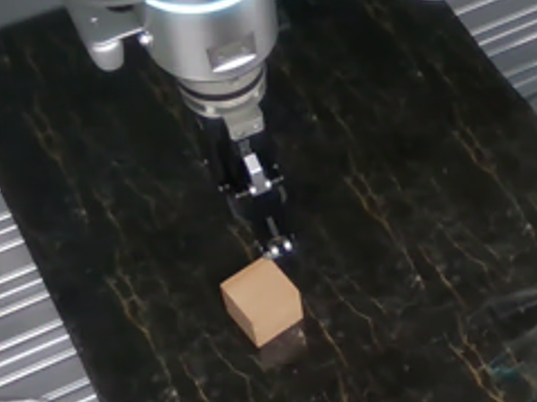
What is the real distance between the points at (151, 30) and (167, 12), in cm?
2.1
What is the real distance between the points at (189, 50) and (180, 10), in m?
0.03
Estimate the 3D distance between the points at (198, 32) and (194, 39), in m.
0.008
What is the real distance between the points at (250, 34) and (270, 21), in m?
0.03
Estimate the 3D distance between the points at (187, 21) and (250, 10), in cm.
4.4
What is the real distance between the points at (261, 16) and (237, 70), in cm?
4.3
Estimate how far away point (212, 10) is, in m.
0.69
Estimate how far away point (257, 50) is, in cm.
74.1
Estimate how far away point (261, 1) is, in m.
0.72
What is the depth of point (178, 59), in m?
0.72
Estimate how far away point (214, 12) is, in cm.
69.0
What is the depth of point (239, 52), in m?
0.73
